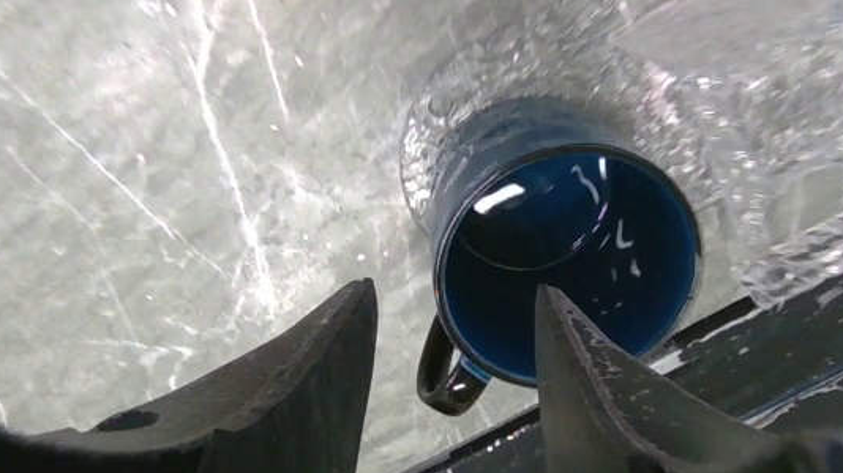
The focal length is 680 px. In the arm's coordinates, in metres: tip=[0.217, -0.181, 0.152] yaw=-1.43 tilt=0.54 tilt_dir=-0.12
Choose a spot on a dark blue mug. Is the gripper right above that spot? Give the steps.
Dark blue mug: at (556, 213)
Spot straight below the gripper: (416, 131)
Error right in the image ≈ 0.059 m
Error up in the image ≈ -0.035 m
Image right, in the arm's axes = (cos(yaw), sin(yaw)) = (cos(-1.43), sin(-1.43)) = (0.140, -0.990)
Image up, in the arm's axes = (-sin(yaw), cos(yaw)) = (0.990, 0.140)
Move = error right × image right + error up × image up = 0.059 × (0.140, -0.990) + (-0.035) × (0.990, 0.140) = (-0.026, -0.063) m
New position = tip + move = (0.217, -0.181) + (-0.026, -0.063) = (0.191, -0.244) m
Distance to move = √((-0.026)² + (-0.063)²) = 0.068 m
Lined up (within 0.02 m)? 0.068 ≥ 0.02, so no
